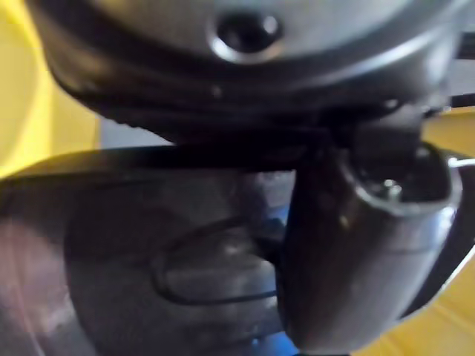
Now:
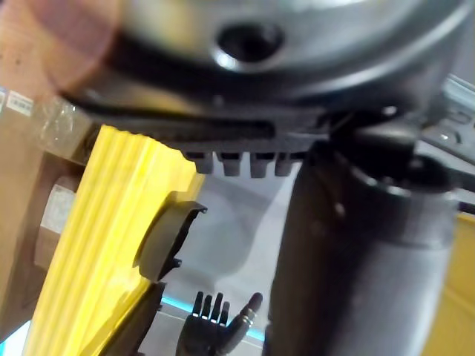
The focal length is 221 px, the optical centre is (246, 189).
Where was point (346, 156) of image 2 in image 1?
on the gripper
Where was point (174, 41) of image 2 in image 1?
moved
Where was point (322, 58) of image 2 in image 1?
moved
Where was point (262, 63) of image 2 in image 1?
moved
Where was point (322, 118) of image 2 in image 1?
on the gripper
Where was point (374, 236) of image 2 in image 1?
on the gripper
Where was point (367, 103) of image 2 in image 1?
on the gripper
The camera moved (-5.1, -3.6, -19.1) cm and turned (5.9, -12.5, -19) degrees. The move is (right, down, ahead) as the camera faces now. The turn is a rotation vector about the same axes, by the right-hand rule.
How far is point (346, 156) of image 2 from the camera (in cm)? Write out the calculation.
Match in image 1: it moves with the camera, so can't triangulate
Depth by eye: about 4.8 cm
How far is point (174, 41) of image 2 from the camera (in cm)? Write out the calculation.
Match in image 1: it moved, so can't triangulate
Depth by eye: about 4.1 cm
